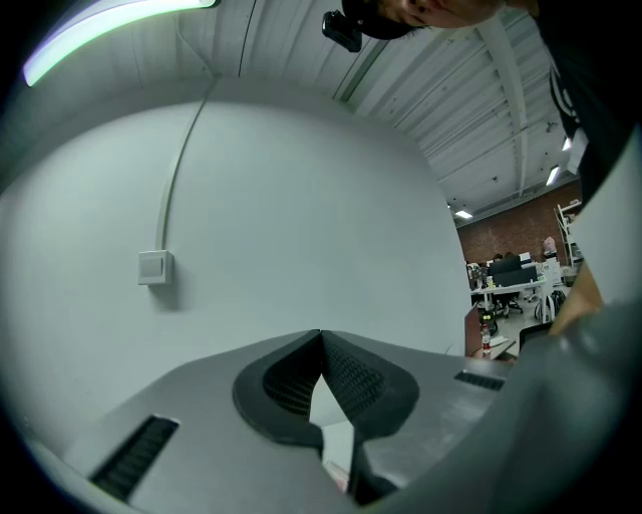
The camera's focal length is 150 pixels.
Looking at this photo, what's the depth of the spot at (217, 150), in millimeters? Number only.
447
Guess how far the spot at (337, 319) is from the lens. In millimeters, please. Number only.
493
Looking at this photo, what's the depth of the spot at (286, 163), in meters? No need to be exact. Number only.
0.56
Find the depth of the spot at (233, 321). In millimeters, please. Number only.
367
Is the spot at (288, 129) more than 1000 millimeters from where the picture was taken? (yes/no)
no
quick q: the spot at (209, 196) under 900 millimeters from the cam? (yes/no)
yes
